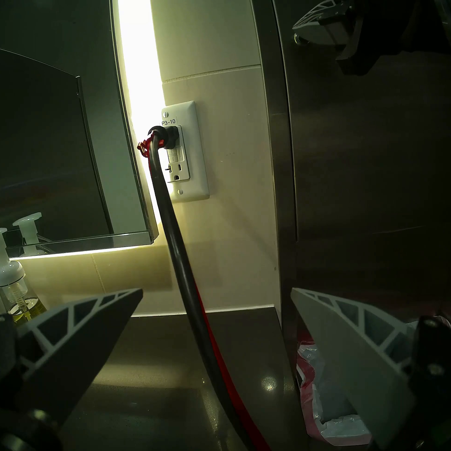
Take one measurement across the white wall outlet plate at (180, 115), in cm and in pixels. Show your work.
Physical size ≈ 12.1 cm
Edge pixels: (173, 105), (188, 201)
Apparent size = √((188 − 173)² + (201 − 105)²) = 97 px
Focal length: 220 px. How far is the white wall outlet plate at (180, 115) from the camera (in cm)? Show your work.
Distance from the camera = focal length × physical size ÷ apparent size = 220 × 12.1 ÷ 97 = 27.4 cm
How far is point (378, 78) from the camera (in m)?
0.235
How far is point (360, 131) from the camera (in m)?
0.259
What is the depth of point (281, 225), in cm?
30.2
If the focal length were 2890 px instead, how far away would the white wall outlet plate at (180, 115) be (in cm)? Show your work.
Distance from the camera = focal length × physical size ÷ apparent size = 2890 × 12.1 ÷ 97 = 360.5 cm
